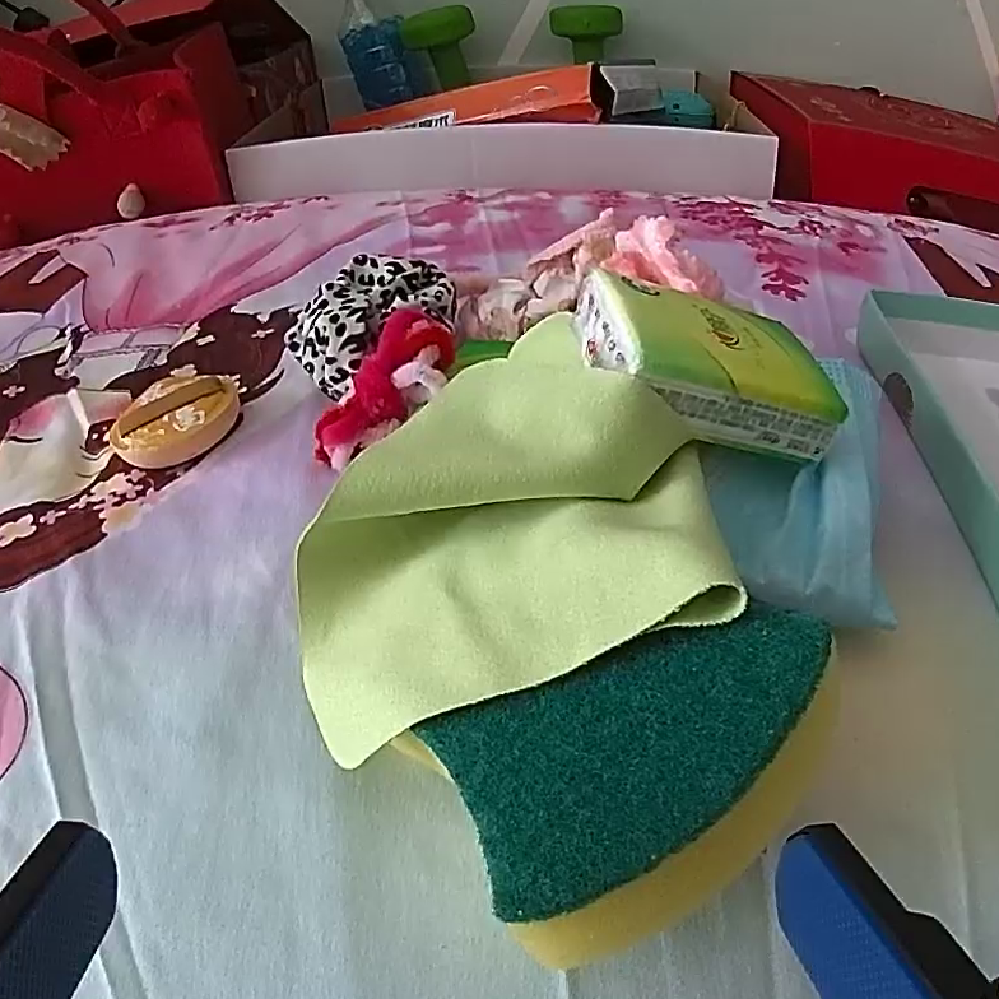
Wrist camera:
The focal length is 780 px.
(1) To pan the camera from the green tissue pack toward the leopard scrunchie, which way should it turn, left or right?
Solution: left
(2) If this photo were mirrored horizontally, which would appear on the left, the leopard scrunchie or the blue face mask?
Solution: the blue face mask
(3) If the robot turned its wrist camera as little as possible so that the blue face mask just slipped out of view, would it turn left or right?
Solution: left
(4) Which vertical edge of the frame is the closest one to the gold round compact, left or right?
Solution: left
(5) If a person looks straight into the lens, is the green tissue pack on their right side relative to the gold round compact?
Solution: no
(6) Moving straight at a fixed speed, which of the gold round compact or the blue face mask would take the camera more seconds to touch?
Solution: the gold round compact
